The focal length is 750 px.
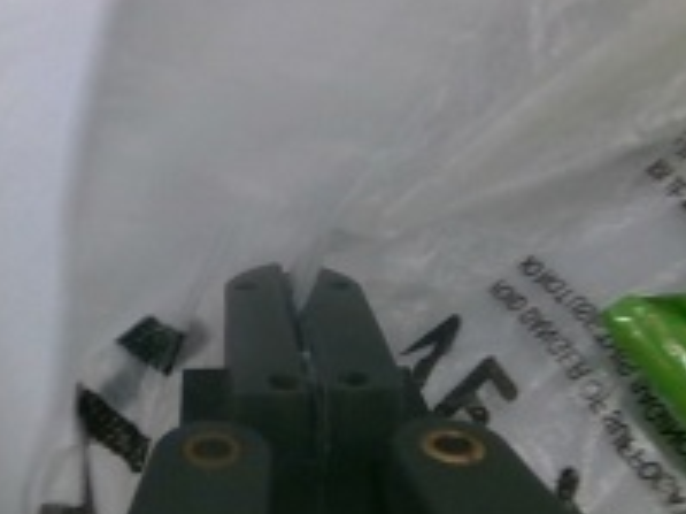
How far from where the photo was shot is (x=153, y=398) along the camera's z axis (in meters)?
0.115

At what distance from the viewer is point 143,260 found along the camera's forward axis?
13.8 cm

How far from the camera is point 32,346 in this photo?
14.6 cm

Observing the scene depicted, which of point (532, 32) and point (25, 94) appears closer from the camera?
point (532, 32)

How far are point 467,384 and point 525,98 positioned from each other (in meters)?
0.046

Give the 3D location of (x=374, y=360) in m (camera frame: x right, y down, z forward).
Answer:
(0.003, 0.011, 0.083)

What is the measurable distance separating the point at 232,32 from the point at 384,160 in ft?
0.184

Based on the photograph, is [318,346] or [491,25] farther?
[491,25]

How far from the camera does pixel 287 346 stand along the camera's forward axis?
0.284 feet

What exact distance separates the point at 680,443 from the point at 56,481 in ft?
0.315

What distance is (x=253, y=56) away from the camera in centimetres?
15.8

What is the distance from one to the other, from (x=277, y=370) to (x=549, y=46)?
3.05 inches

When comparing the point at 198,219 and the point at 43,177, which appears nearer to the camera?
the point at 198,219

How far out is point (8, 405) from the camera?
0.142m

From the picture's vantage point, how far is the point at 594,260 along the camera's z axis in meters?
0.127

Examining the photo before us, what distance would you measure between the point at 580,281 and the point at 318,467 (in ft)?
0.211

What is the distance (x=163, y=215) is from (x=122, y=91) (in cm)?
3.9

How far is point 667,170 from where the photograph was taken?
0.429 ft

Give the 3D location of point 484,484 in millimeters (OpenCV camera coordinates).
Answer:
(12, 19, 66)

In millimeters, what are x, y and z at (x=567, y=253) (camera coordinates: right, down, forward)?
(35, 0, 128)

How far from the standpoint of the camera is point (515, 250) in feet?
0.388

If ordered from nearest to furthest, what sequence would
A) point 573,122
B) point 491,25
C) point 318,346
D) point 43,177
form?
1. point 318,346
2. point 573,122
3. point 491,25
4. point 43,177

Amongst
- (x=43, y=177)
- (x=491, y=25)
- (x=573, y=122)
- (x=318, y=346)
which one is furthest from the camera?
(x=43, y=177)
